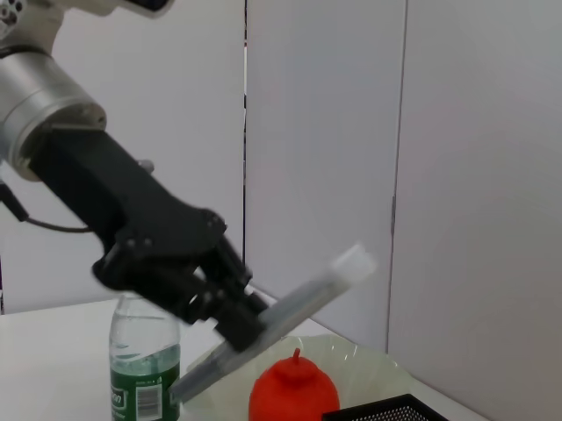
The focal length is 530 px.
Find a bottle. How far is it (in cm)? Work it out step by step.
Position in the image: (145, 332)
Edges: (110, 356), (179, 356)
Size in pixels = 179 − 110 = 69 px
True size ≈ 5.7 cm
Depth = focal length × true size ÷ size in pixels = 530 × 5.7 ÷ 69 = 43.8 cm
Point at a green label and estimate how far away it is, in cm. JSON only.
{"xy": [139, 396], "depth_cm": 44.4}
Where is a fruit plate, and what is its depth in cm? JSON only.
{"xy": [365, 376], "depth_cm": 55.1}
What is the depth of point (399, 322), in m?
0.648
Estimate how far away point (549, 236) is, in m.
0.476
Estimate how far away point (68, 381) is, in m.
0.598
